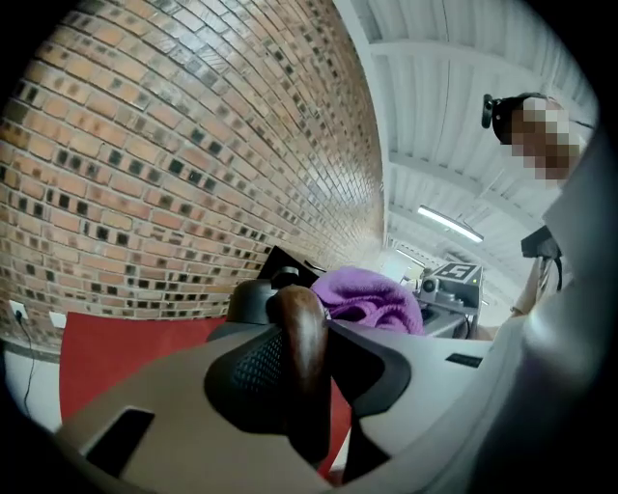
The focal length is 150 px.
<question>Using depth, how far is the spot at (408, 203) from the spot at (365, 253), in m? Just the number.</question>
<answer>1.550</answer>
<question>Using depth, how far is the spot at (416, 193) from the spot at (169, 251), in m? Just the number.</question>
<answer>3.453</answer>
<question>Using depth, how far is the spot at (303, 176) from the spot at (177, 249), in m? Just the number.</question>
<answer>0.733</answer>
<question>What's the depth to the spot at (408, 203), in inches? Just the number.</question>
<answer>111.3</answer>
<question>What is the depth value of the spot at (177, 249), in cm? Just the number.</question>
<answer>47.5</answer>
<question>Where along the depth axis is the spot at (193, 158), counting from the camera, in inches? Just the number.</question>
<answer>15.2</answer>
